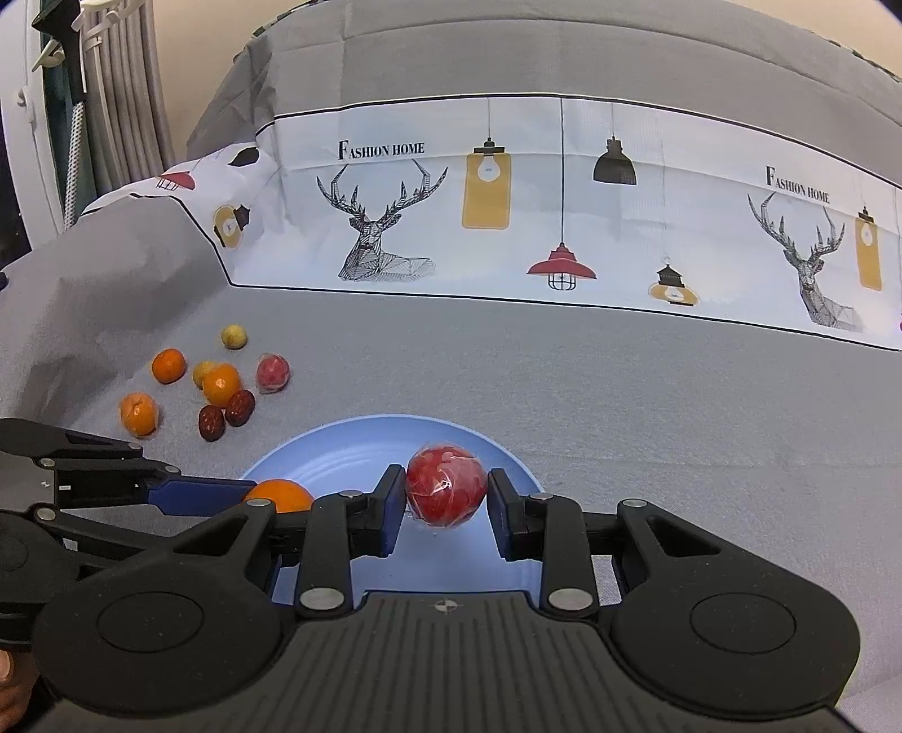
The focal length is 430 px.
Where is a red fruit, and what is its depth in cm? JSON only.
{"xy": [446, 482], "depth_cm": 13.6}
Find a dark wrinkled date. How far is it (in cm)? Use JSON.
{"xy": [239, 408], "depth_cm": 31.5}
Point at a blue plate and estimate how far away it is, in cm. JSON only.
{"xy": [349, 454], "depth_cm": 27.7}
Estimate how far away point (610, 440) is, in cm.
28.6
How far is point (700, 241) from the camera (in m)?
0.451
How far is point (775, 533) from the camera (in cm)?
20.1
